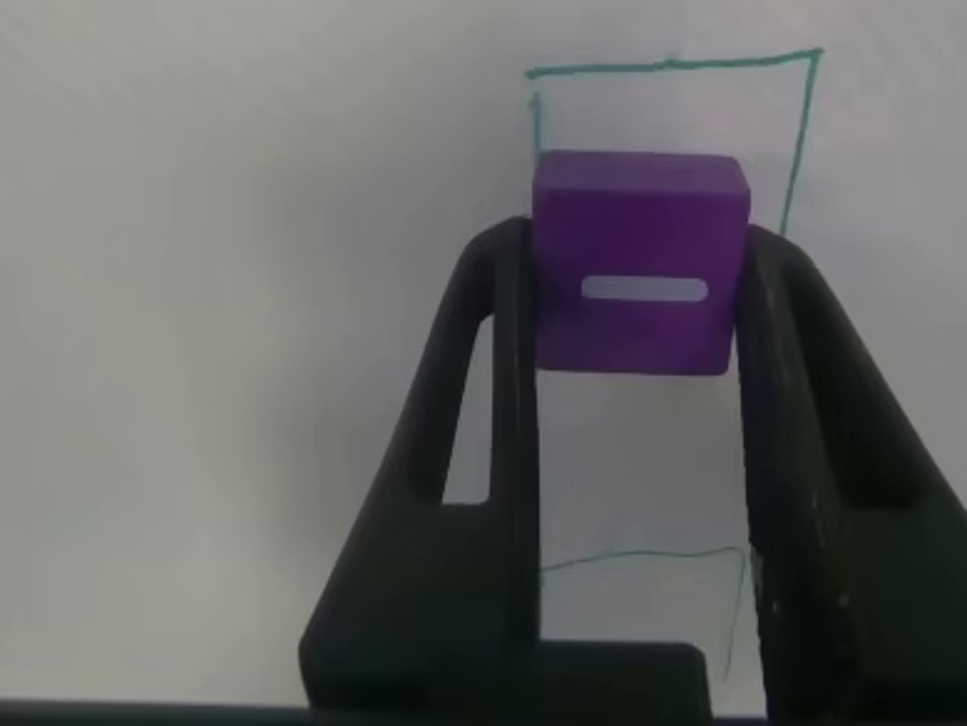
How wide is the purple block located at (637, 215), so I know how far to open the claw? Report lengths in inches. Close to 1.1 inches.
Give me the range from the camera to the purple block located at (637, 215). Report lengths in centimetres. Somewhere near 10.8 centimetres.
